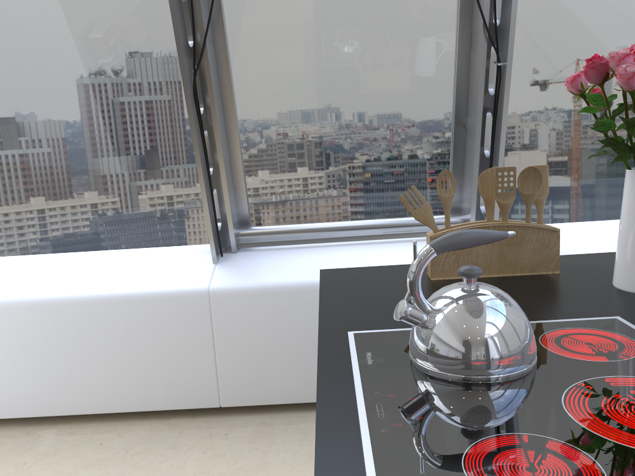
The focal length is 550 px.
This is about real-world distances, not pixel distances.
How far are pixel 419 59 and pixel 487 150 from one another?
55cm

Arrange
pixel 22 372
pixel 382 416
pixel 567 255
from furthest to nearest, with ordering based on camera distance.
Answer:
pixel 22 372 > pixel 567 255 > pixel 382 416

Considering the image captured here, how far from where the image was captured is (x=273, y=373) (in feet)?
8.39

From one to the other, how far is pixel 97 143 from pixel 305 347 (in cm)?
144

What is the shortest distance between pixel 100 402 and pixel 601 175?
2.72 meters

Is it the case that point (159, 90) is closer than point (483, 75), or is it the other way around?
point (483, 75)

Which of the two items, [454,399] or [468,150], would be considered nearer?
[454,399]

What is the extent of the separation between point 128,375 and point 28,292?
0.61 m

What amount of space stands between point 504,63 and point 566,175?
824 mm

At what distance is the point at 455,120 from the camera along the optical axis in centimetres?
267

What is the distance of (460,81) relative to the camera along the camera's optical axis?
102 inches

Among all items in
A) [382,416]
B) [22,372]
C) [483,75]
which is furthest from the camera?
[22,372]

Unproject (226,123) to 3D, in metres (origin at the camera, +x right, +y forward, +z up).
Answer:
(-0.44, 2.67, 0.55)

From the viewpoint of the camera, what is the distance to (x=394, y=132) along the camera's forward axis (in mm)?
2717

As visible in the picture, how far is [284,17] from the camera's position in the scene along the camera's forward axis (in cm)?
248

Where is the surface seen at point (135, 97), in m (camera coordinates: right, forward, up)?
(-0.87, 2.64, 0.67)

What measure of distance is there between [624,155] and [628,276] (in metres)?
0.28

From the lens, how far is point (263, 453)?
2278 millimetres

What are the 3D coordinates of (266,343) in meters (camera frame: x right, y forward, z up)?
(-0.24, 2.53, -0.48)

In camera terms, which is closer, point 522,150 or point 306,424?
point 306,424

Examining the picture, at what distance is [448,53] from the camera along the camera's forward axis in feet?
8.38

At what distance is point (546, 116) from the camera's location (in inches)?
106

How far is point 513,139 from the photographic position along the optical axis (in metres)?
2.73
